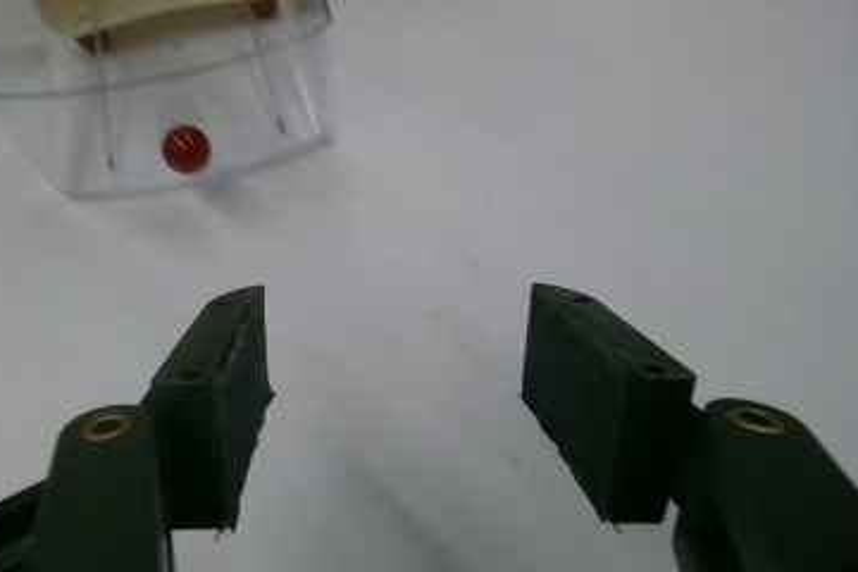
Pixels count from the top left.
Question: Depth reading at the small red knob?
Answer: around 18.0 cm

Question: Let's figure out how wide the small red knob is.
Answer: around 1.5 cm

